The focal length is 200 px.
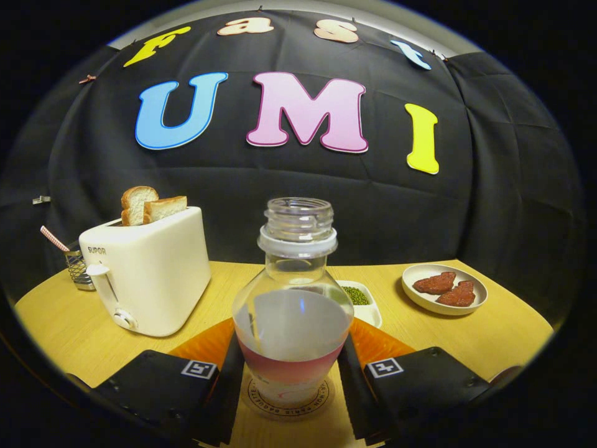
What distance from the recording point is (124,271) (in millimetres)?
143

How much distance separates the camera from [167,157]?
0.451 meters

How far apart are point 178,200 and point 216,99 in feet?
1.304

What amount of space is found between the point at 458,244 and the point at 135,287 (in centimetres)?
106.6

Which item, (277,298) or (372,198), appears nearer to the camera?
(277,298)

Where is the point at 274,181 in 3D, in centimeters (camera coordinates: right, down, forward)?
(-6.2, -12.9, 52.2)

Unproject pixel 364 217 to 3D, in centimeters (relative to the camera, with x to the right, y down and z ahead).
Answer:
(20.0, -2.4, 59.2)

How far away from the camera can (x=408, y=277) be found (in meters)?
0.373

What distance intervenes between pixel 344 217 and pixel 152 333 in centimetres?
55.0

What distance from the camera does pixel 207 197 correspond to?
0.499 m

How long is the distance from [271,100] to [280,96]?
0.031m

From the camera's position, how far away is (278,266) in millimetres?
88

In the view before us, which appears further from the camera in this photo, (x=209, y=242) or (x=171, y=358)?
(x=209, y=242)

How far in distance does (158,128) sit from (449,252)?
3.948 feet

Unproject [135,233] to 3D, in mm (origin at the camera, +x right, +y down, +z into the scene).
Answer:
(-160, 8, 153)

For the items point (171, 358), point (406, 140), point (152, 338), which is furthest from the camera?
point (406, 140)

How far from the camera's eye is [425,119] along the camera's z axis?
21.90 inches

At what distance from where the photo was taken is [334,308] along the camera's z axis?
0.089m

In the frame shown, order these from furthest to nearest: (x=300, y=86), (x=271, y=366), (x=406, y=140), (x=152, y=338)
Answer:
1. (x=406, y=140)
2. (x=300, y=86)
3. (x=152, y=338)
4. (x=271, y=366)

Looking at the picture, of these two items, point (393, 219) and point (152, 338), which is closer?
point (152, 338)

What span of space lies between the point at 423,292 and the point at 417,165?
19.67 inches

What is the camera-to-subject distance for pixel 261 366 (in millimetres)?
86

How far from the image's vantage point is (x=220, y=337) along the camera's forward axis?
0.098m
